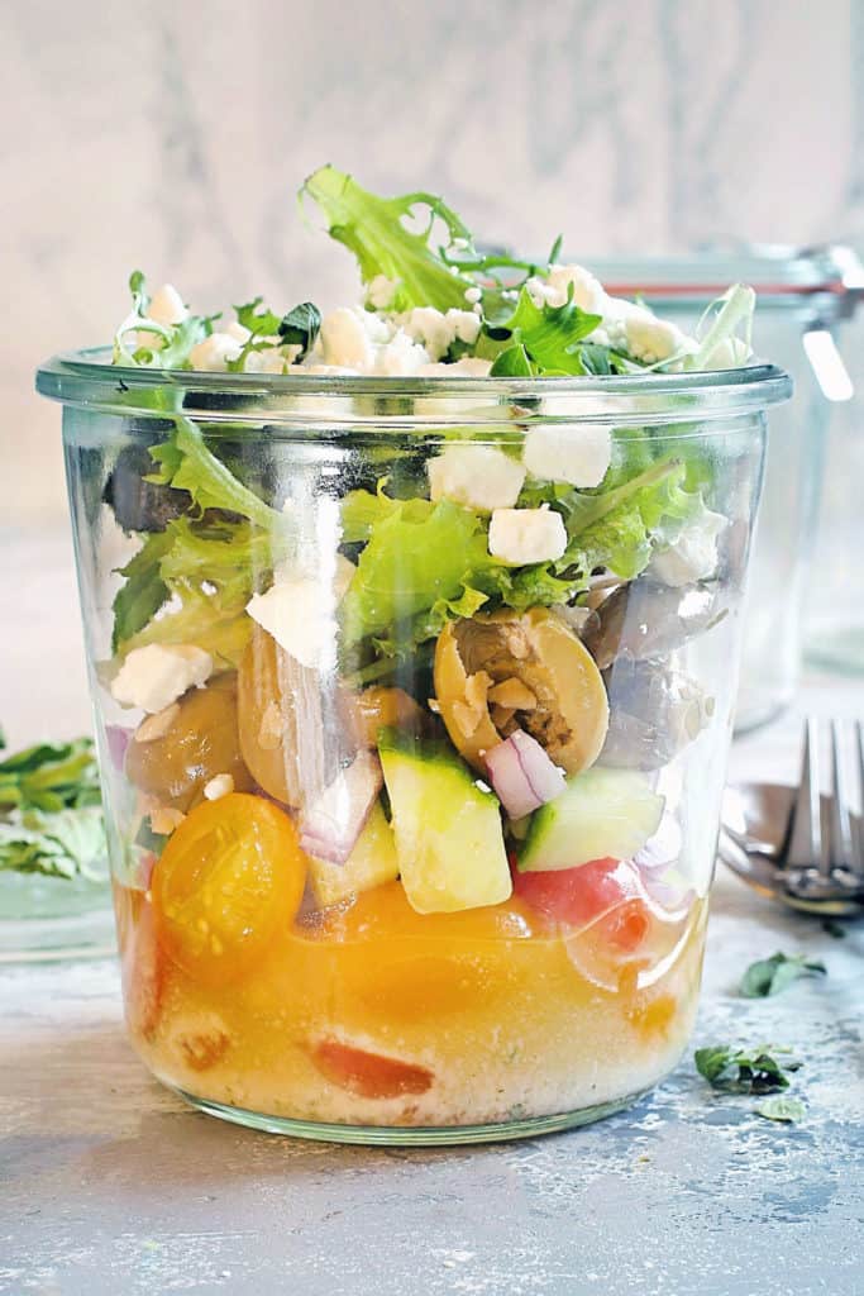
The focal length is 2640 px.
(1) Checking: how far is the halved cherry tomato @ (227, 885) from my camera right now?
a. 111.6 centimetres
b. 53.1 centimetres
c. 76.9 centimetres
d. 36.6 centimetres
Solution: d.
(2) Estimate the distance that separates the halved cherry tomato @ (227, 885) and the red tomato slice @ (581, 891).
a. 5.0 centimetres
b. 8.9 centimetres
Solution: a.
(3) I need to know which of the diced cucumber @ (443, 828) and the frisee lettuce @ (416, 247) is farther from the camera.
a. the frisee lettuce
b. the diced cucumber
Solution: a.
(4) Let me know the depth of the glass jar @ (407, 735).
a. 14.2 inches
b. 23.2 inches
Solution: a.
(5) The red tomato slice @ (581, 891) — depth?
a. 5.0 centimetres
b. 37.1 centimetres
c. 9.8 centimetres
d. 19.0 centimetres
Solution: b.
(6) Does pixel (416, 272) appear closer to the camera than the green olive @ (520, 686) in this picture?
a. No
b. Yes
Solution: a.
